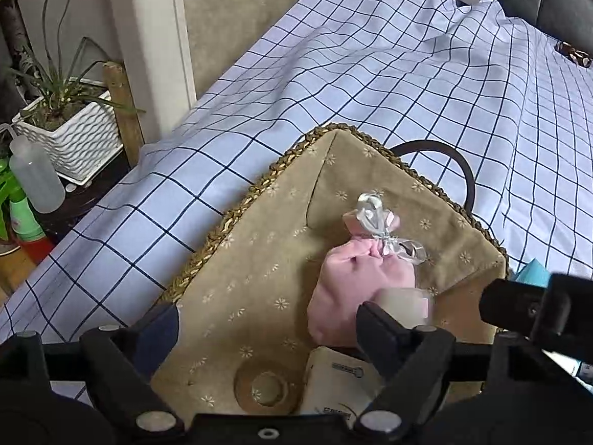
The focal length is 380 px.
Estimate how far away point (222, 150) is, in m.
0.346
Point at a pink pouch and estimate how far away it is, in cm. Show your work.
Pixel: (375, 261)
Edge pixels: (337, 346), (394, 215)
Size in the image = √((394 - 337)² + (346 - 215)²) = 143 px
True size ≈ 10.5 cm
Depth = focal length · true size / size in the image = 380 · 10.5 / 143 = 27.9 cm
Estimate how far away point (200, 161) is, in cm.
33.7
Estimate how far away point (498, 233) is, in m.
0.348
